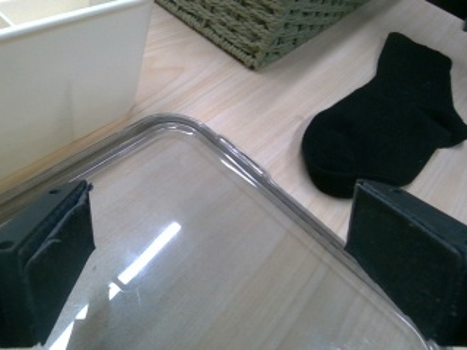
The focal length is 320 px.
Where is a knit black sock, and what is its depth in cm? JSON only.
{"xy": [372, 137], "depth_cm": 22.7}
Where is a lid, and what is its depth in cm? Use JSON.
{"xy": [218, 271], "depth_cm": 15.2}
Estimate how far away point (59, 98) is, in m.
0.139
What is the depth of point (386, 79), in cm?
28.5
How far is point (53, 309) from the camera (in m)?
0.072
